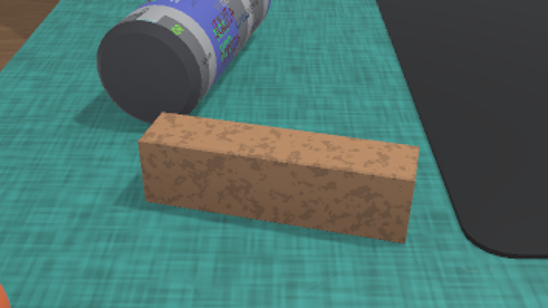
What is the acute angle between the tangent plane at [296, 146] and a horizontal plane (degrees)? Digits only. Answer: 0
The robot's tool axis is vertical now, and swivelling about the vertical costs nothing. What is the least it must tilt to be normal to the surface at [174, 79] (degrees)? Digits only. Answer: 90
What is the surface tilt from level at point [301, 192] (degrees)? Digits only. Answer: 90
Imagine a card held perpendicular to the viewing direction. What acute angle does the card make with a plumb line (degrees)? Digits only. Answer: 32
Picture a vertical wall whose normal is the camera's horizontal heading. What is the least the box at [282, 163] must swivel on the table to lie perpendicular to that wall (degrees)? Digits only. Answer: 76
